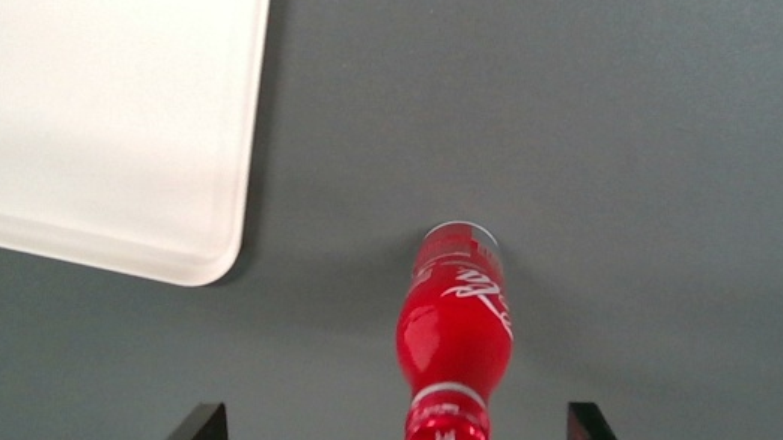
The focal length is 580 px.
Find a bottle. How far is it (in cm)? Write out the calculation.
Position in the image: (455, 335)
Endpoints: (398, 355), (509, 355)
Size in pixels = 509 - 398 = 111 px
Actual size ≈ 4.7 cm
Distance from the camera = focal length · actual size / size in pixels = 580 · 4.7 / 111 = 24.6 cm
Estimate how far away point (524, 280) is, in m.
0.365
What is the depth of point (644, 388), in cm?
38.0
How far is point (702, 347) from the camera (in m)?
0.371
